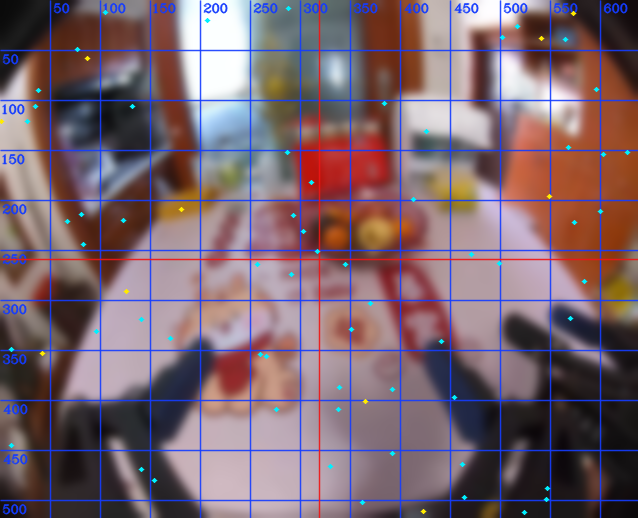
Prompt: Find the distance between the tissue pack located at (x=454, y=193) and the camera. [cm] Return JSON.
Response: {"result_cm": 58.5}

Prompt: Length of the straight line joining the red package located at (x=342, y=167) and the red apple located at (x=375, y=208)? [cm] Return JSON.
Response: {"result_cm": 21.9}

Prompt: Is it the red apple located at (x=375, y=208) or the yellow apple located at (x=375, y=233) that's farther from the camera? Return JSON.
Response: {"result": "red apple"}

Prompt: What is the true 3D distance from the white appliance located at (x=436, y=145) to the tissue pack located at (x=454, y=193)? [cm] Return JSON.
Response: {"result_cm": 15.3}

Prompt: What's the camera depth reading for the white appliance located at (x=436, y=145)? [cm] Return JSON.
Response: {"result_cm": 60.2}

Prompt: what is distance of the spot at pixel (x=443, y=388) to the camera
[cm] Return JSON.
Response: {"result_cm": 8.4}

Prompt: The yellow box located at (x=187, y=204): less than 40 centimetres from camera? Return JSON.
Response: {"result": false}

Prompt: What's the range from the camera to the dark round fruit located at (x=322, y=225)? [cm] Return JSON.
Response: {"result_cm": 45.1}

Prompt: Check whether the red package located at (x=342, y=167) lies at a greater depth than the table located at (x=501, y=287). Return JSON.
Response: {"result": true}

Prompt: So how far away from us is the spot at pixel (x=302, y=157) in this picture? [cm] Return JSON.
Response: {"result_cm": 63.1}

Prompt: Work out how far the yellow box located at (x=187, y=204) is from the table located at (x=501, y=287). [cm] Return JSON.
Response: {"result_cm": 83.7}

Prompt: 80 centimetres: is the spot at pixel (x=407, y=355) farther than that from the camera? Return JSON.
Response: {"result": false}

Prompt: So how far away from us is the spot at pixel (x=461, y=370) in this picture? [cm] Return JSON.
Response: {"result_cm": 7.8}

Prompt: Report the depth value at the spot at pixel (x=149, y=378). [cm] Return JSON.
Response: {"result_cm": 29.4}

